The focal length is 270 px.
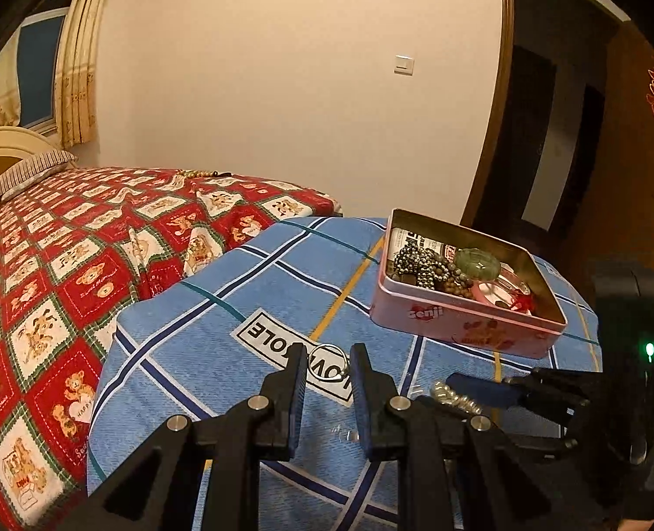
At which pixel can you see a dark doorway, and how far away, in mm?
(537, 145), 1981 mm

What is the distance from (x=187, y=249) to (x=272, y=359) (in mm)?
194

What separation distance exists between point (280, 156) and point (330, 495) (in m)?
1.521

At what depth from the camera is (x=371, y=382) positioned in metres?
0.089

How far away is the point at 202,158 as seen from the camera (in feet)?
5.101

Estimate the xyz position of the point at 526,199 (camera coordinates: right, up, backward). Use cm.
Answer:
(222.3, 77.6, -233.5)

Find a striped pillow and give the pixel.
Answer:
(31, 171)

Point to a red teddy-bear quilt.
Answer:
[61, 261]

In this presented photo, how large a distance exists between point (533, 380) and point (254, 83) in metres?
1.631

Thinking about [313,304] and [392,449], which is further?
[313,304]

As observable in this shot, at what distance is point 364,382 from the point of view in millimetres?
91

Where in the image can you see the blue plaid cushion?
(218, 352)

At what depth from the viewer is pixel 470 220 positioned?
1260 millimetres

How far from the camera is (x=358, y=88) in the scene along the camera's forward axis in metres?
1.101

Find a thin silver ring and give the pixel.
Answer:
[328,361]

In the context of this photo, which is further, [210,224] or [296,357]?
[210,224]

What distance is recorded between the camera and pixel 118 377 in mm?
126

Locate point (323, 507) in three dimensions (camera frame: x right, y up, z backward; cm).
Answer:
(-0.2, -12.5, -9.7)

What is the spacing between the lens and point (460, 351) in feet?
0.679

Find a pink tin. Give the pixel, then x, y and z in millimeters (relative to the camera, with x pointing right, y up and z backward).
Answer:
[463, 326], at (116, -51, -204)

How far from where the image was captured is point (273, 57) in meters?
1.103

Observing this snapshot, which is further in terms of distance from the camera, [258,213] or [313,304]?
[258,213]

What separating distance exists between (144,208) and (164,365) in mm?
347
